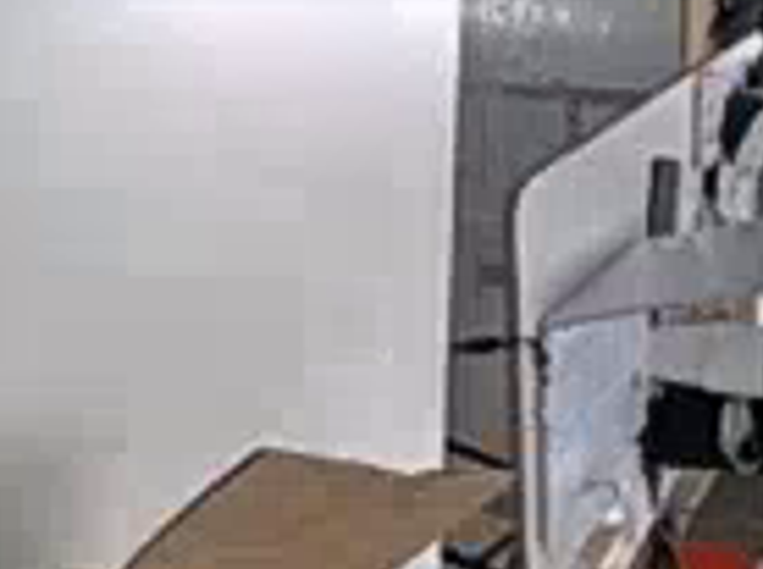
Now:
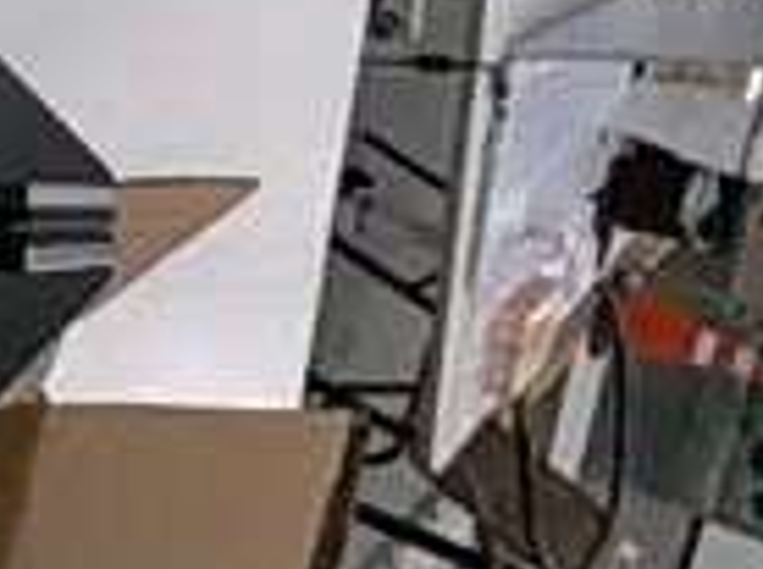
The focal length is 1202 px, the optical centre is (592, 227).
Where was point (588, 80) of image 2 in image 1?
[615, 335]
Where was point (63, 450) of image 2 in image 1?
out of view
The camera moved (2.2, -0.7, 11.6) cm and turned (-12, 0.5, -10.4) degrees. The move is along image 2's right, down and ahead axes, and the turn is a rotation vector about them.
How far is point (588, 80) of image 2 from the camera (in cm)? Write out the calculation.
Same point in image 1: (615, 335)
Lens distortion: small
Without the rotation = (615, 335) rotated by (12, -0.5, 10.4) degrees = (608, 85)
Shift in x = 608 - 588 = 20 px
Pixels from centre = 608 - 592 = 16 px
Depth = (focal length · move right - pixels from centre · move ahead) / shift = (1202 · 2.2 - 16 · 11.6) / 20 = (2644.4 - 185.6) / 20 = 2458.8 / 20 = 122.9 cm
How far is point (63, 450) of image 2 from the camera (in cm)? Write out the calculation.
Same point in image 1: out of view, so can't triangulate
Estimated depth ≈ 24.6 cm
